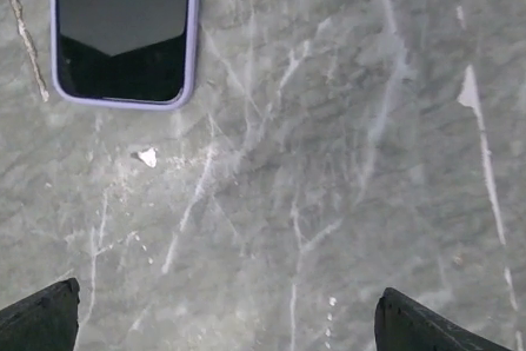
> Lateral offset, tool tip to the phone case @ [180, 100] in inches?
1.2in left
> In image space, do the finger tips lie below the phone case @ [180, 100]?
yes
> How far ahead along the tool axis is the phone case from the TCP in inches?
5.6in
